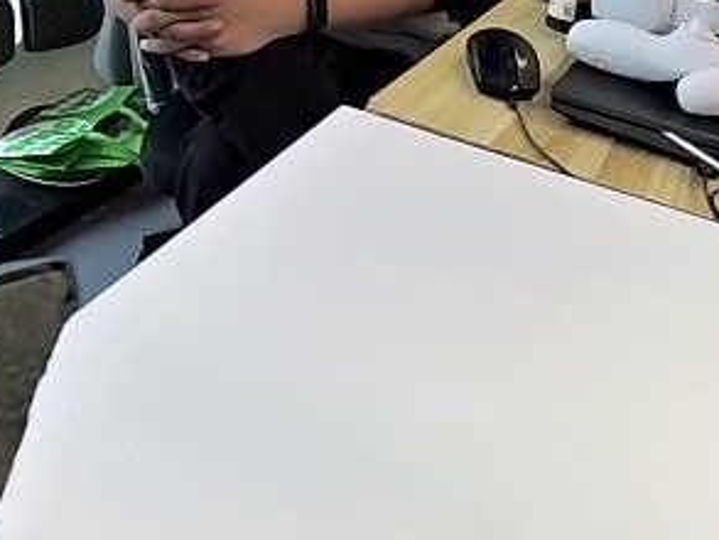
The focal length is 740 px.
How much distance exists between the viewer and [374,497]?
28.4cm

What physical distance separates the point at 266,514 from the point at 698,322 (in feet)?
0.805

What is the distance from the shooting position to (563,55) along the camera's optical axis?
70.9cm

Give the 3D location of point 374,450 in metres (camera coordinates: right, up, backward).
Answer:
(0.006, -0.073, -0.302)

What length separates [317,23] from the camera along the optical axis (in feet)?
2.620

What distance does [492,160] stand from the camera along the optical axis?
0.504m

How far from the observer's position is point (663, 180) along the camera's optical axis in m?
0.514

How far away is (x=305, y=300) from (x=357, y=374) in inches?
2.25

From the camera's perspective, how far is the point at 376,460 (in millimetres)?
298

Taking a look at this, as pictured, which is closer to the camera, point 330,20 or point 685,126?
point 685,126

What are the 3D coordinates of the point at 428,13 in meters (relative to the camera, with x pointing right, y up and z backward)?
(0.084, 0.310, -0.893)

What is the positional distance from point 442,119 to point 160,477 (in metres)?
0.367

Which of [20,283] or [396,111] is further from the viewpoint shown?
[396,111]

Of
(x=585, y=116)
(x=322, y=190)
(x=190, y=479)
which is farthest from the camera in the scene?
(x=585, y=116)

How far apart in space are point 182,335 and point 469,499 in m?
0.151

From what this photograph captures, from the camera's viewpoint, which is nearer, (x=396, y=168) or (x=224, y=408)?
(x=224, y=408)

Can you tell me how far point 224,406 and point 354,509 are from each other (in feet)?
0.241

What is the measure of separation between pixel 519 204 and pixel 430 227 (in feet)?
0.220

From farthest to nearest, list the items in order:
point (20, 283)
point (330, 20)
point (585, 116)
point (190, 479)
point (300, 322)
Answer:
point (330, 20), point (585, 116), point (300, 322), point (190, 479), point (20, 283)

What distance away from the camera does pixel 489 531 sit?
0.275 m

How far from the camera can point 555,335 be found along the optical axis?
1.198 ft

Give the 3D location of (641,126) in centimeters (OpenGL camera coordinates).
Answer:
(21.3, 10.9, -54.4)

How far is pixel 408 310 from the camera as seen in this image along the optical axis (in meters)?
0.373
